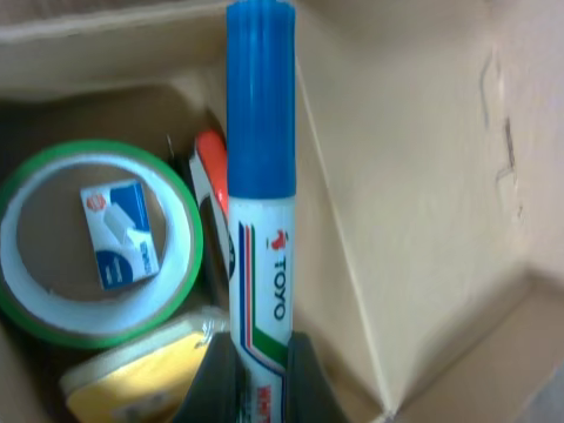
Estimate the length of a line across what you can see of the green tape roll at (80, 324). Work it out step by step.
True size ≈ 9.0 cm
Opposite edges: (91, 140), (91, 348)
Size in pixels = 348 − 140 = 208 px
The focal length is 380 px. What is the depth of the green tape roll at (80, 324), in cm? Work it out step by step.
Depth = focal length × true size / size in pixels = 380 × 9.0 / 208 = 16.4 cm
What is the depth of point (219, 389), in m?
0.07
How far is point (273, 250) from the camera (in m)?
0.08
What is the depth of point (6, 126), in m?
0.19
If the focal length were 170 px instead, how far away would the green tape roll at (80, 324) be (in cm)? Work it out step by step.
Depth = focal length × true size / size in pixels = 170 × 9.0 / 208 = 7.4 cm
